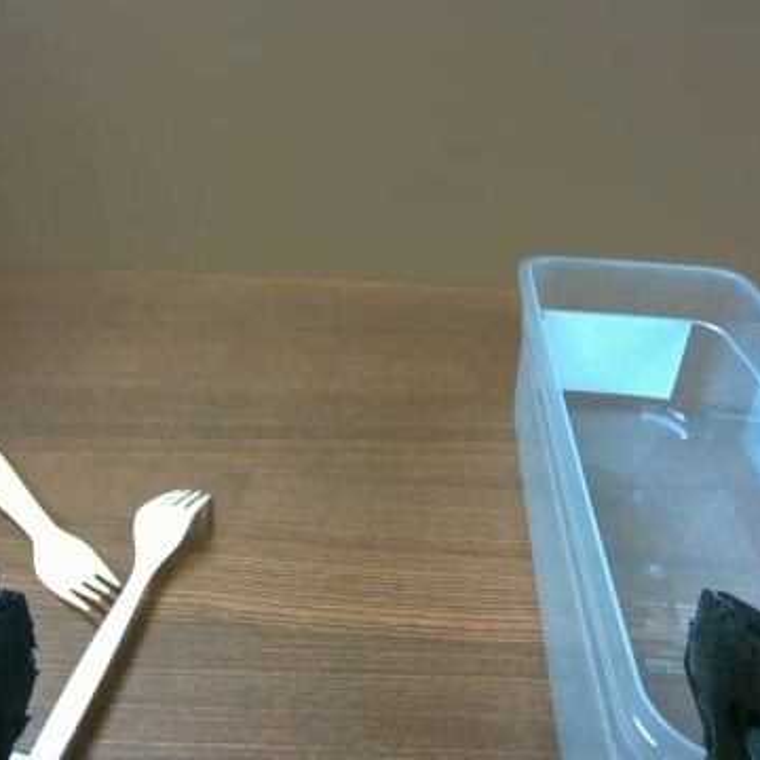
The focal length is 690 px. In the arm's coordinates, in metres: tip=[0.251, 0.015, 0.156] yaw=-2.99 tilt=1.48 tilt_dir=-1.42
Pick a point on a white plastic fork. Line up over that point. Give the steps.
White plastic fork: pixel (163, 518)
Spot straight below the gripper: below the picture
Gap right in the picture ≈ -0.093 m
Gap up in the picture ≈ 0.186 m
Picture right, in the arm's axes = (cos(yaw), sin(yaw)) = (cos(-2.99), sin(-2.99)) = (-0.989, -0.151)
Picture up, in the arm's axes = (-sin(yaw), cos(yaw)) = (0.151, -0.989)
Move = gap right × picture right + gap up × picture up = -0.093 × (-0.989, -0.151) + 0.186 × (0.151, -0.989) = (0.120, -0.170) m
Target = tip + move = (0.251, 0.015) + (0.120, -0.170) = (0.371, -0.155) m
Length of the move = √(0.120² + (-0.170)²) = 0.208 m
Lined up before moving (within 0.02 m)? 0.208 ≥ 0.02, so no
